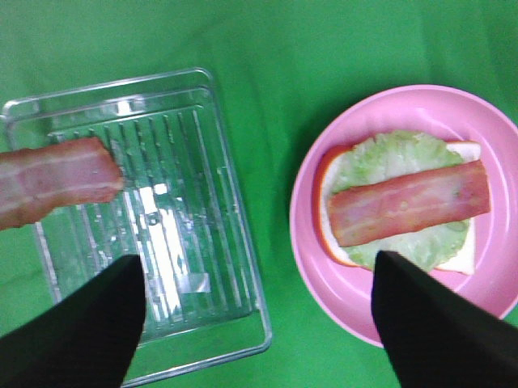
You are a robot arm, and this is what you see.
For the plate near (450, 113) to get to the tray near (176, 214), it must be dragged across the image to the left.
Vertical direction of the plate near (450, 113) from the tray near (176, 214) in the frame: up
